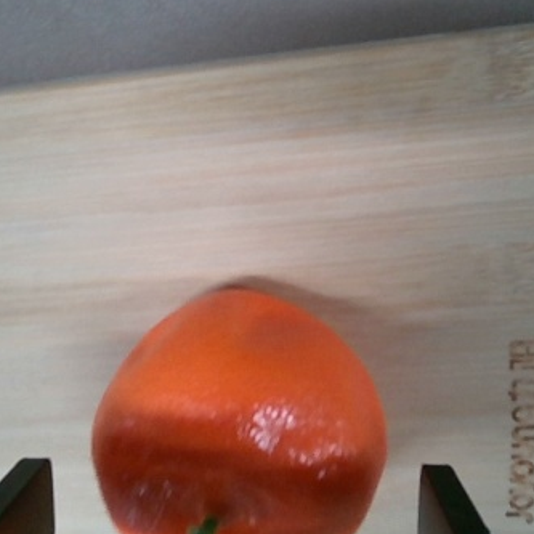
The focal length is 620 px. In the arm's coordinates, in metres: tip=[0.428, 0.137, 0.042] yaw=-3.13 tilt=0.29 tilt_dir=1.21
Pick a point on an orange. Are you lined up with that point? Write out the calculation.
Orange: at (239, 433)
Going straight down, the gripper lands at: (237, 498)
Gap right in the image ≈ 0.004 m
Gap up in the image ≈ 0.033 m
Image right, in the arm's axes = (cos(yaw), sin(yaw)) = (cos(-3.13), sin(-3.13)) = (-1.000, -0.012)
Image up, in the arm's axes = (-sin(yaw), cos(yaw)) = (0.012, -1.000)
Move = gap right × image right + gap up × image up = 0.004 × (-1.000, -0.012) + 0.033 × (0.012, -1.000) = (-0.004, -0.033) m
Goal = tip + move = (0.428, 0.137) + (-0.004, -0.033) = (0.424, 0.104) m
Distance to move = √((-0.004)² + (-0.033)²) = 0.033 m
Lined up (within 0.02 m)? 0.033 ≥ 0.02, so no
